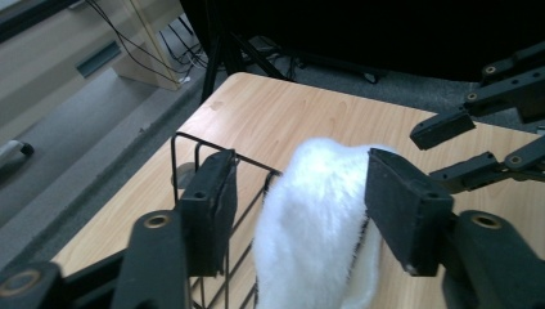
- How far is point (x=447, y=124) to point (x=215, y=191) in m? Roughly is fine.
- 0.19 meters.
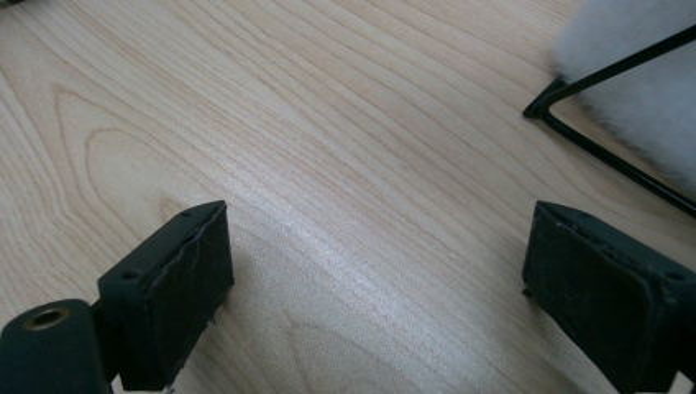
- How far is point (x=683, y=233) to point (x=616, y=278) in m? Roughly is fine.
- 0.07 meters.
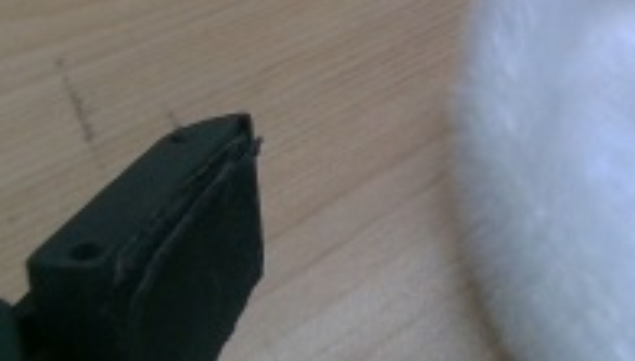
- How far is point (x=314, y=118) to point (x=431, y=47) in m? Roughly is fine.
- 0.04 meters.
